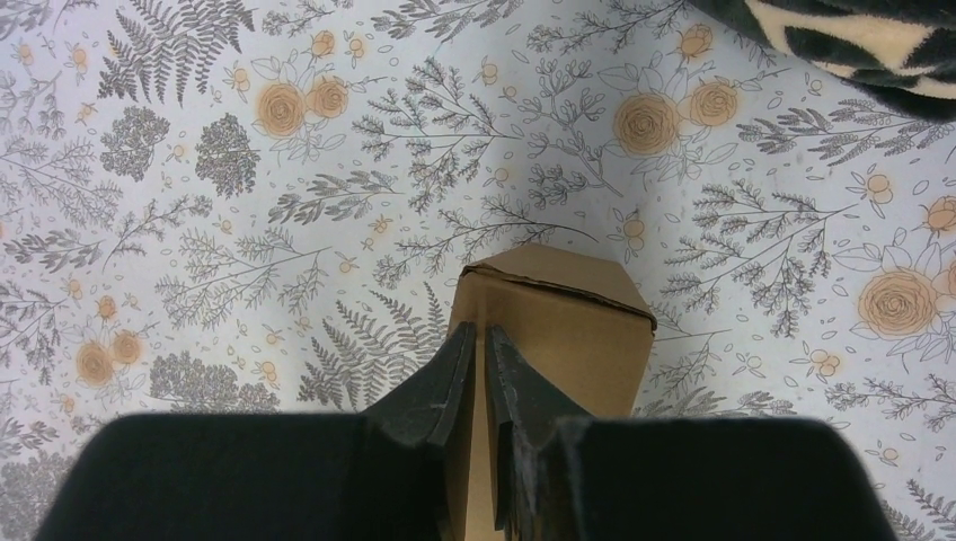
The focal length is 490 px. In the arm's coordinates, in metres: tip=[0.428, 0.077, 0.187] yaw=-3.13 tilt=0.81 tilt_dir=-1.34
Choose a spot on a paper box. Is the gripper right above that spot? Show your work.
Paper box: at (569, 338)
Spot straight below the gripper: (482, 333)
Offset right in the picture ≈ 0.027 m
Offset up in the picture ≈ -0.001 m
Picture right, in the arm's axes = (cos(yaw), sin(yaw)) = (cos(-3.13), sin(-3.13)) = (-1.000, -0.012)
Picture up, in the arm's axes = (-sin(yaw), cos(yaw)) = (0.012, -1.000)
Move = offset right · picture right + offset up · picture up = 0.027 · (-1.000, -0.012) + (-0.001) · (0.012, -1.000) = (-0.027, 0.001) m
New position = tip + move = (0.428, 0.077) + (-0.027, 0.001) = (0.401, 0.078) m
Distance to move = √((-0.027)² + 0.001²) = 0.027 m
Lined up (within 0.02 m)? 0.027 ≥ 0.02, so no
